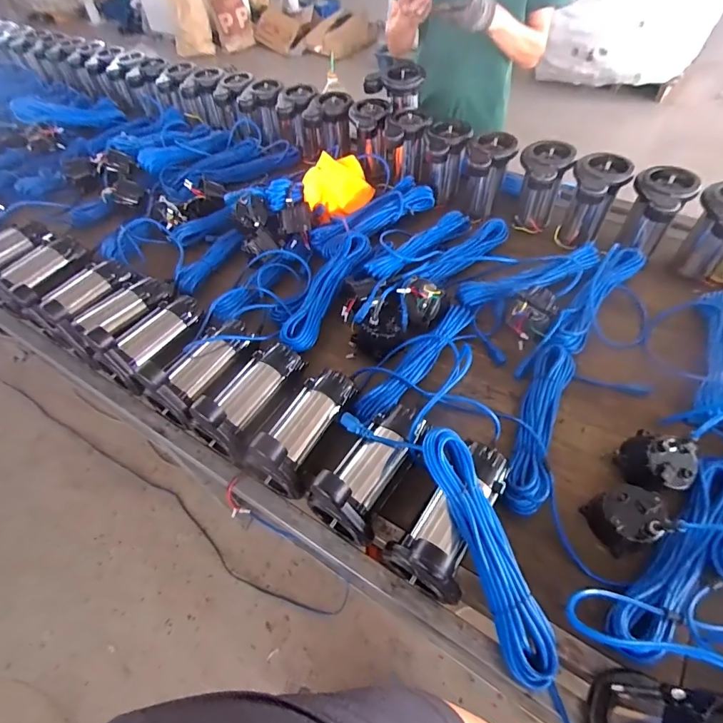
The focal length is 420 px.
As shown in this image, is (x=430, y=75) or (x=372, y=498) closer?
(x=372, y=498)

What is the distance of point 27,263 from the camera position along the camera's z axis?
1.028m

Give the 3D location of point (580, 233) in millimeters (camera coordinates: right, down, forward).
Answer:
(539, -314, 1067)

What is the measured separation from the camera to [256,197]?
1086 mm

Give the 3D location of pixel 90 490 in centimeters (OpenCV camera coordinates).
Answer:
(-95.6, 45.7, 143.1)

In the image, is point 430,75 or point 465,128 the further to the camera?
point 430,75

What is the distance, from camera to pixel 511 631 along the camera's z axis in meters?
0.544

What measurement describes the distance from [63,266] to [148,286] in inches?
9.80

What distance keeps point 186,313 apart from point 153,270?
346 millimetres

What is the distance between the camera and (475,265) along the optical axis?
1047 mm

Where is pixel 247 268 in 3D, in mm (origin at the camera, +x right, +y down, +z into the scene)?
(-300, -241, 1101)

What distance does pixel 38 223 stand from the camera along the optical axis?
1.235 m

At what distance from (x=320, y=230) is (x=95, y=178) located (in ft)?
2.424

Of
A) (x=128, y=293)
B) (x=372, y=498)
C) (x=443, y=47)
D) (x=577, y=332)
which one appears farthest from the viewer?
(x=443, y=47)

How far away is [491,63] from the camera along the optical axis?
1.221m

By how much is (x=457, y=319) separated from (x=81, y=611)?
1475 millimetres

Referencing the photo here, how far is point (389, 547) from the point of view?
0.614m

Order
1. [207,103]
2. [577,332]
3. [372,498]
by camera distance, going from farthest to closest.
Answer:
[207,103]
[577,332]
[372,498]

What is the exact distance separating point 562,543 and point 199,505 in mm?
1334

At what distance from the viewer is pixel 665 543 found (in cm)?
63.1

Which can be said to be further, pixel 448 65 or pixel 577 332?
pixel 448 65

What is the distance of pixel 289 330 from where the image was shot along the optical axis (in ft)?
2.940

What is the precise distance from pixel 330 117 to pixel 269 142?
0.279 meters
